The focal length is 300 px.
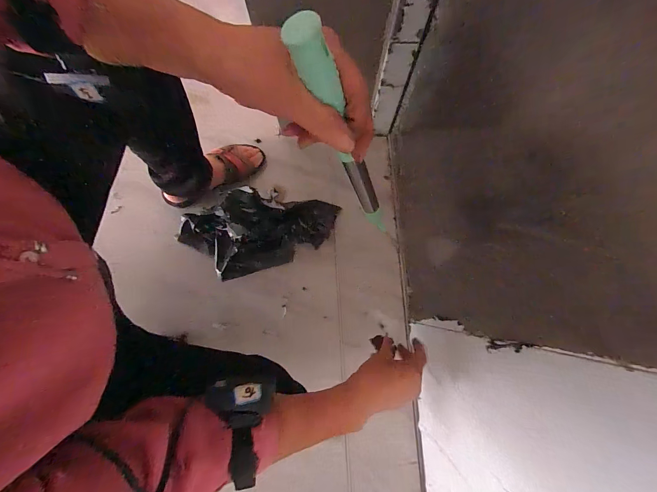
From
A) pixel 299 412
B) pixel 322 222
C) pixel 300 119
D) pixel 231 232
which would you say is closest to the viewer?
pixel 300 119

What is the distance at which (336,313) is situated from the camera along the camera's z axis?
0.639 meters

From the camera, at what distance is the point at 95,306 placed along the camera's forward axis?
0.851ft

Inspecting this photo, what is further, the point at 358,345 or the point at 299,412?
the point at 358,345

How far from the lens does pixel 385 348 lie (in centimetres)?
42.1

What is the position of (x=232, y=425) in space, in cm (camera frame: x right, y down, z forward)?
(-10.1, 18.9, 31.5)

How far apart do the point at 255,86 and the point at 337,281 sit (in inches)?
19.33

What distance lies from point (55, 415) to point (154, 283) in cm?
47.5

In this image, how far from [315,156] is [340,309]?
14.23 inches

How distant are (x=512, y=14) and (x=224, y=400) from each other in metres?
0.614

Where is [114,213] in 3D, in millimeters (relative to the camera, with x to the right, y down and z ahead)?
(-491, -74, 688)

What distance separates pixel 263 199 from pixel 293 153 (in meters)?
0.151

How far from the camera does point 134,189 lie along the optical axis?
696 millimetres

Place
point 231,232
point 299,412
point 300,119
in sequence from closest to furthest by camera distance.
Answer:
1. point 300,119
2. point 299,412
3. point 231,232

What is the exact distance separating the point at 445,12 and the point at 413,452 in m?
0.772

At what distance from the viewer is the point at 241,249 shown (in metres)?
0.613

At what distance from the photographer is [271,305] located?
2.129 ft

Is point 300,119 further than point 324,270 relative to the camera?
No

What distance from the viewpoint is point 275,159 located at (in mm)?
735

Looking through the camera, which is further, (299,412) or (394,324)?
(394,324)

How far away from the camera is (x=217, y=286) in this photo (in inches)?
25.98

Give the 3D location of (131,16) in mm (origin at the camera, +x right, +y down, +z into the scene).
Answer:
(-142, -165, 215)

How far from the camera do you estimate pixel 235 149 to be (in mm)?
685
